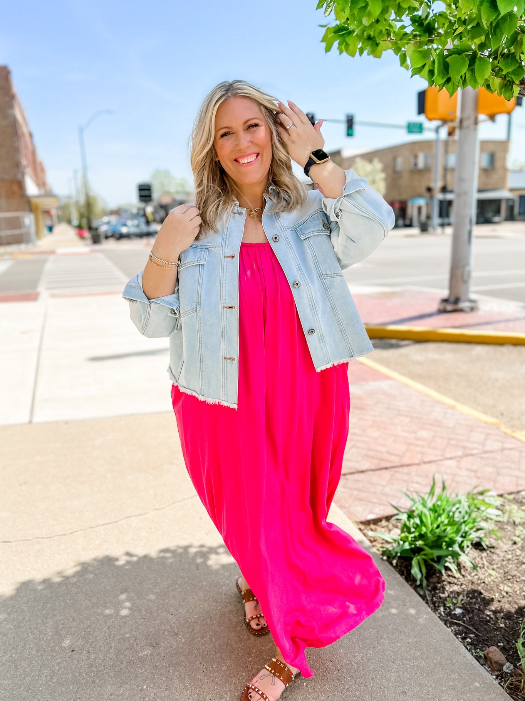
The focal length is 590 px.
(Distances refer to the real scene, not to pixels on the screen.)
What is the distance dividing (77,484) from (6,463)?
0.64 metres

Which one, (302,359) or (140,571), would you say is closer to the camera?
(302,359)

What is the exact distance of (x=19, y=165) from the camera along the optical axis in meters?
39.3

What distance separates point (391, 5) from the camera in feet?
6.28

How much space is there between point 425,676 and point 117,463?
2.33 m

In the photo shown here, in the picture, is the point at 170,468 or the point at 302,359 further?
the point at 170,468

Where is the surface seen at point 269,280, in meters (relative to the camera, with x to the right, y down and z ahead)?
(0.02, -0.23, 1.96)

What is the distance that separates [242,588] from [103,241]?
139 feet

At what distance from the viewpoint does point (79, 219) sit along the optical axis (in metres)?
70.3

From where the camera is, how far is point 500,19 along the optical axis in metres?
1.57

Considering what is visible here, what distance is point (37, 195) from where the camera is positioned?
41.9 metres

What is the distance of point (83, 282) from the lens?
49.3 feet

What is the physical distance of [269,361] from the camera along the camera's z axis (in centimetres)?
197

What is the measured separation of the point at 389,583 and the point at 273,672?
0.79m

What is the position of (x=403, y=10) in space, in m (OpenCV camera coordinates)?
(0.47, -1.14, 1.95)

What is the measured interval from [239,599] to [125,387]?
3217mm

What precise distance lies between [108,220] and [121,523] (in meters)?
70.4

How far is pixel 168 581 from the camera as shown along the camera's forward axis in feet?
8.54

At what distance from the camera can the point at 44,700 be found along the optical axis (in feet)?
6.48

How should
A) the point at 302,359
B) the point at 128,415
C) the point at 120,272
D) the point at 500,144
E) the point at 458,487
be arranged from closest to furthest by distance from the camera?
the point at 302,359, the point at 458,487, the point at 128,415, the point at 120,272, the point at 500,144

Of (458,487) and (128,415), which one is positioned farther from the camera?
(128,415)

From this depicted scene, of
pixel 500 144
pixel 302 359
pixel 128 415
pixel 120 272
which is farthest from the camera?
pixel 500 144

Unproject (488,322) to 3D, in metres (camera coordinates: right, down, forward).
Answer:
(3.03, -0.37, 7.87)
